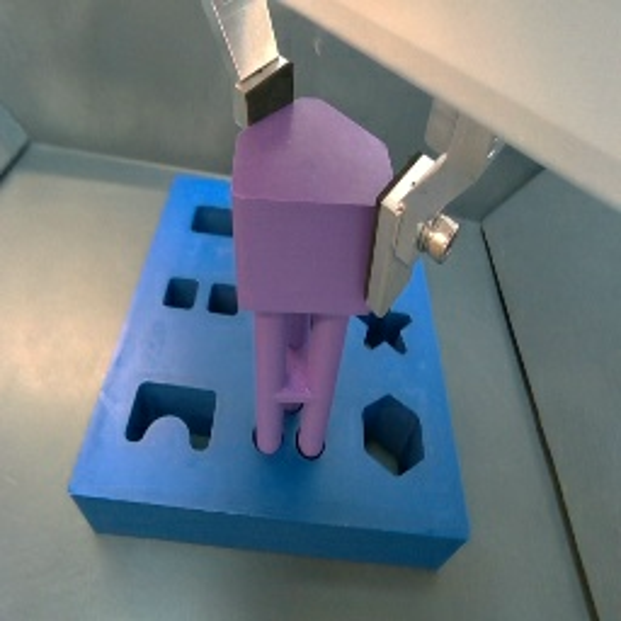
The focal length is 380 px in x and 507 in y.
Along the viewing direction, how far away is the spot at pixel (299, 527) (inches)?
8.4 in or so.
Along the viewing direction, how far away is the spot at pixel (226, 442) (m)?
Somewhere near 0.228 m.
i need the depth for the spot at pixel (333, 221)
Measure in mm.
Estimated at 115 mm.
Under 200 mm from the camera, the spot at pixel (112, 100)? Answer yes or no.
No
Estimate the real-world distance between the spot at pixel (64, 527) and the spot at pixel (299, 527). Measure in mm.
It comes to 153 mm.
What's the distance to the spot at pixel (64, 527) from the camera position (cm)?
23.9 cm or so.
